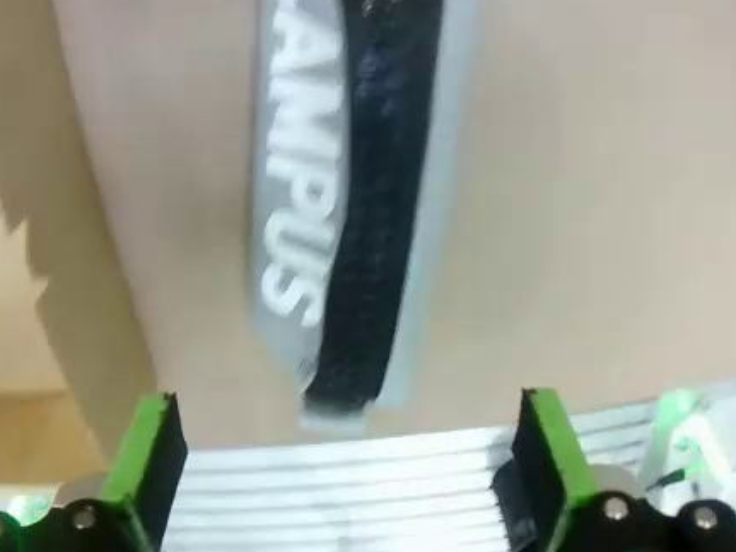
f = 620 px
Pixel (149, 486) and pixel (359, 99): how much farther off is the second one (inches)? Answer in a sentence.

Seen from the camera, pixel (359, 99) lies further off than pixel (149, 486) by about 2.7 inches.

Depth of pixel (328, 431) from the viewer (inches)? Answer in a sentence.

Pixel (328, 431) has a depth from the camera of 13.8 inches.

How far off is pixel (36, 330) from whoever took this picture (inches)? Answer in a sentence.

Along the camera's viewing axis, pixel (36, 330) is 12.1 inches out.

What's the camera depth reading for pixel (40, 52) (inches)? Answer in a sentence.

The distance from the camera to pixel (40, 52) is 8.6 inches.

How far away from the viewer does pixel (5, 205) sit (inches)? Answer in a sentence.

The distance from the camera to pixel (5, 205) is 7.4 inches.

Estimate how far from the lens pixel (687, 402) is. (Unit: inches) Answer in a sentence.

From the viewpoint of this photo, pixel (687, 402) is 21.7 inches away.

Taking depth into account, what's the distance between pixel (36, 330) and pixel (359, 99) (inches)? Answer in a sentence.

Pixel (36, 330) and pixel (359, 99) are 9.3 inches apart.

